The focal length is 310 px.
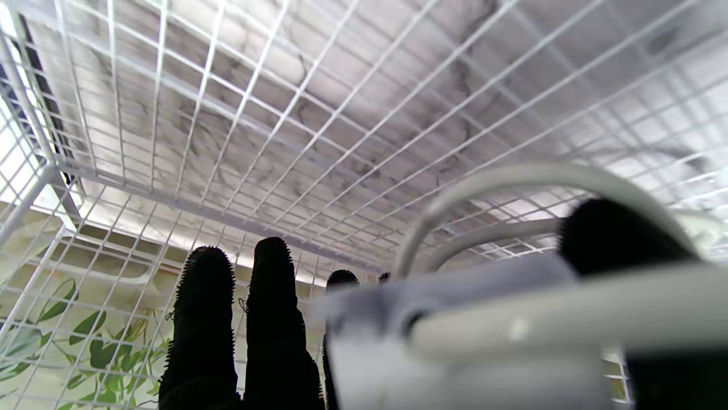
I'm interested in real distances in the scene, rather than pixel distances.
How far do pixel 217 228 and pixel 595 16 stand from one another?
30.2 centimetres

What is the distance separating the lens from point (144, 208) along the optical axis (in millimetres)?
283

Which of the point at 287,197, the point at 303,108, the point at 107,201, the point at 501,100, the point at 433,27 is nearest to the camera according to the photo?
the point at 433,27

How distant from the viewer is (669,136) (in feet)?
0.388

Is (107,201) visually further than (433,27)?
Yes

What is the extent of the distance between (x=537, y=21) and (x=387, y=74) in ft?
0.160

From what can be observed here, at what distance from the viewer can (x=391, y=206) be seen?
203mm

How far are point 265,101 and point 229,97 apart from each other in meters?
0.018

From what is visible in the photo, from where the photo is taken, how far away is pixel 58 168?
0.156 metres

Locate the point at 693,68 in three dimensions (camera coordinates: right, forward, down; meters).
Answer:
(0.104, 0.093, -0.043)

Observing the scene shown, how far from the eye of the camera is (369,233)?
248mm

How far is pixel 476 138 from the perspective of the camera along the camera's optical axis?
13.6cm

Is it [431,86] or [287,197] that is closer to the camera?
[431,86]

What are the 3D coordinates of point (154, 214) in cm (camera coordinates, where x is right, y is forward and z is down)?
(-19.0, 29.3, 0.6)

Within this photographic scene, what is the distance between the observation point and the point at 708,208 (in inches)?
5.94

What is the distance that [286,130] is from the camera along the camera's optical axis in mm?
152

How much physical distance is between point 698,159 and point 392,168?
129 mm

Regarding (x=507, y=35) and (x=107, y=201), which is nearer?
(x=507, y=35)

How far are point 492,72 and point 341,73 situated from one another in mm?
54

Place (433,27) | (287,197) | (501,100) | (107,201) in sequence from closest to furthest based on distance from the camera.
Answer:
(433,27) < (501,100) < (287,197) < (107,201)

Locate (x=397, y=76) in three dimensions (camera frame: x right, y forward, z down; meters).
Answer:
(0.015, 0.115, -0.049)

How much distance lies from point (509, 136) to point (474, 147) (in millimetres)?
15

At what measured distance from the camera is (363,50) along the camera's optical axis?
4.23 inches
